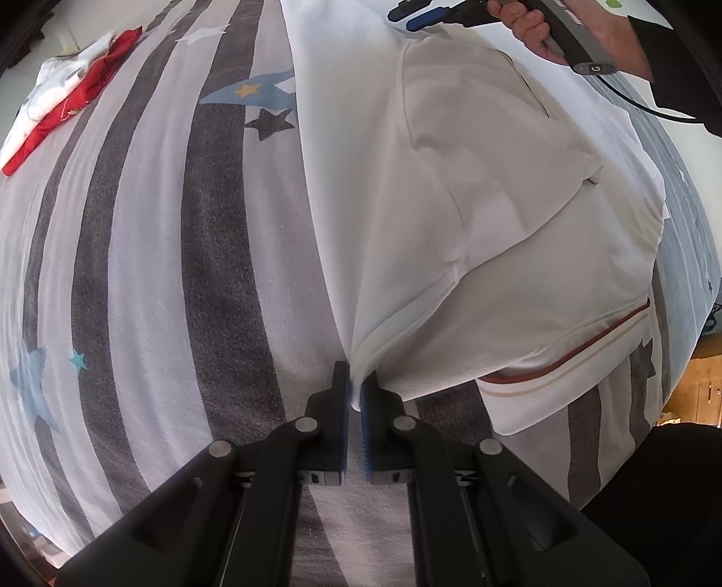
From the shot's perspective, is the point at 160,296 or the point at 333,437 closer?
the point at 333,437

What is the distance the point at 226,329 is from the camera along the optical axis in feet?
0.46

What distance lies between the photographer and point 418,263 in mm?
115

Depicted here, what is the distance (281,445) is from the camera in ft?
0.22

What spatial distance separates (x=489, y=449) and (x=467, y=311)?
0.237 feet

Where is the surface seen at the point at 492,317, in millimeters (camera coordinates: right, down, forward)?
(67, 10, 124)

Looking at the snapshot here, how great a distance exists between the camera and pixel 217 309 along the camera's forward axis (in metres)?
0.14

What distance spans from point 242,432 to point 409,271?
0.12 m

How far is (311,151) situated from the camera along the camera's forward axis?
0.426 feet

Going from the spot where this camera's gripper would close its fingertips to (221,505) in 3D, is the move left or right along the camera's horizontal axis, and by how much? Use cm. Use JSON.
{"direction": "left", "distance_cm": 3.3}

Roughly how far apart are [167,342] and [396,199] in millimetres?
149

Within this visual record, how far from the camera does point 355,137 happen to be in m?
0.13

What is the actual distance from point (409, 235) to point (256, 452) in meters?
0.10

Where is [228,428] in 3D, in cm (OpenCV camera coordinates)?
(-7.0, 7.3, 12.9)

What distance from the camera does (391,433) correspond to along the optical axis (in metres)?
0.07

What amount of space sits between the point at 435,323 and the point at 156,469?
0.653ft

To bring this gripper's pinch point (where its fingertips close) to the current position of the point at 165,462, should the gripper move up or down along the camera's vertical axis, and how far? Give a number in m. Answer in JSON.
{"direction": "down", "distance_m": 0.073}

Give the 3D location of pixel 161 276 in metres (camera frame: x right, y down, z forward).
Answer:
(-0.120, -0.012, 0.141)

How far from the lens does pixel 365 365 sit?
11.3 centimetres

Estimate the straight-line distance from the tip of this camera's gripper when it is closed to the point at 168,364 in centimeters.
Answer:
11.0

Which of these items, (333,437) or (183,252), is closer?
(333,437)

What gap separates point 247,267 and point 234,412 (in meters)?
0.08

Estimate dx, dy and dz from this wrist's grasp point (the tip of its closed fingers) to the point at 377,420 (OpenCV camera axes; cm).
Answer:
(0.8, 0.5, -4.7)

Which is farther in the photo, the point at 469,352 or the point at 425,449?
the point at 469,352

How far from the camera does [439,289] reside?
0.378ft
